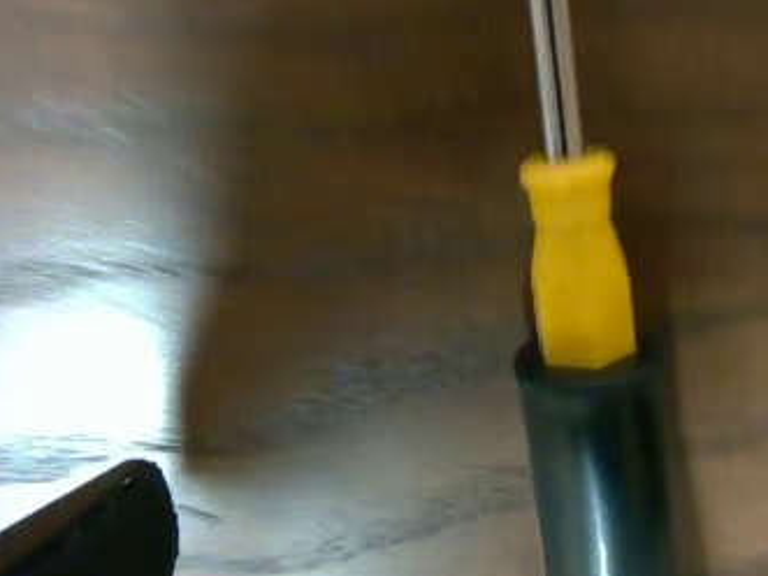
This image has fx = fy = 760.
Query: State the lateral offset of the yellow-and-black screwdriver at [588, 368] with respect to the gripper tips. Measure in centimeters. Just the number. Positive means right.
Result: 1.4
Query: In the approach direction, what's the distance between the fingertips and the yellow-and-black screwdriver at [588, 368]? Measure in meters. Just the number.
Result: 0.006
